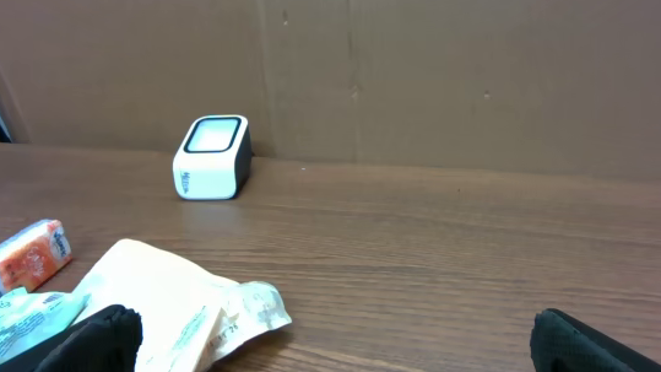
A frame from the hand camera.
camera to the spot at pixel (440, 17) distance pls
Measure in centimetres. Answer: ~52.8 centimetres
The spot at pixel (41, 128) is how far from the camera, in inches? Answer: ~35.3 inches
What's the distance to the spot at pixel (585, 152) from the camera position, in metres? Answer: ~0.543 metres
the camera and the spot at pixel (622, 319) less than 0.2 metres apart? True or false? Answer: false
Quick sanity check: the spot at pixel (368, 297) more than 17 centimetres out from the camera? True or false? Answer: true
